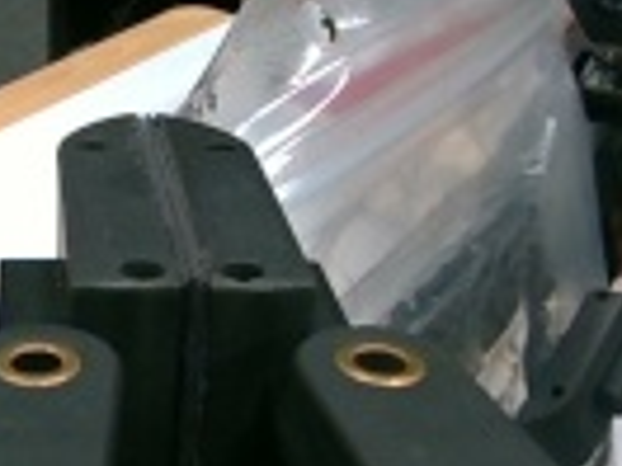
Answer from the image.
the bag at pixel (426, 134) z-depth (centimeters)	17.5
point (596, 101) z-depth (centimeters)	28.3
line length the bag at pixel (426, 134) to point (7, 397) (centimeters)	11.4
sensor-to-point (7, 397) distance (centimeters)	7.1
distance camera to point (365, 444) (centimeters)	7.1
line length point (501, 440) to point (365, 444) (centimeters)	1.0
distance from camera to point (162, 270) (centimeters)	8.9
